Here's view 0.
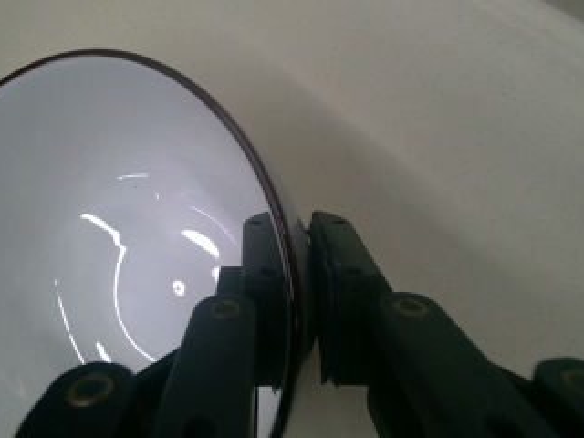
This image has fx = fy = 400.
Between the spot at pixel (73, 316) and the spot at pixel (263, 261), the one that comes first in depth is the spot at pixel (263, 261).
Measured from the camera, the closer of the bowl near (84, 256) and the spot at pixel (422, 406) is the spot at pixel (422, 406).
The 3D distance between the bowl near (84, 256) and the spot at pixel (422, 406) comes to 106 mm.
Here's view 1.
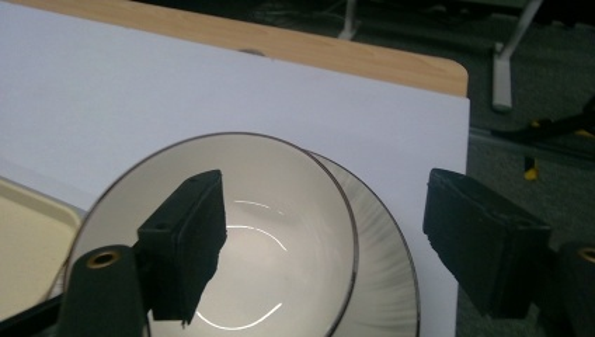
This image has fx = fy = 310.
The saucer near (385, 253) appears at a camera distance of 169 mm.
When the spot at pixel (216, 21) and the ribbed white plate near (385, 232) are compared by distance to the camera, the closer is the ribbed white plate near (385, 232).
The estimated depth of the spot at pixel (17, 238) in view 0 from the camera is 103 mm.
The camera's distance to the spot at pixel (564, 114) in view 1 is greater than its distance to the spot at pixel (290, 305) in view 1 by 862 mm.
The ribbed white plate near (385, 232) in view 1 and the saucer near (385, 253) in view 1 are 12 mm apart.
